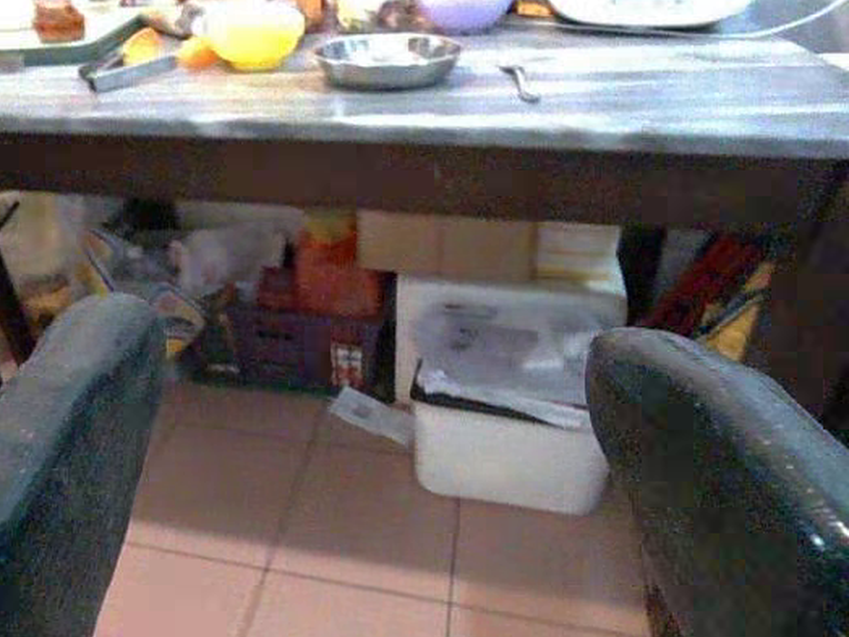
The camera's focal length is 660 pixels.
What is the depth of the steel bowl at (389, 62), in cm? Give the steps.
Actual size ≈ 13.2 cm
Edge pixels: (319, 62), (456, 62)
Apparent size = 456 − 319 = 137 px
Distance from the camera = focal length × actual size / apparent size = 660 × 13.2 / 137 = 63.6 cm
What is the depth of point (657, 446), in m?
0.09
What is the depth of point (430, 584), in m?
0.95
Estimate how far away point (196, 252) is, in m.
1.24
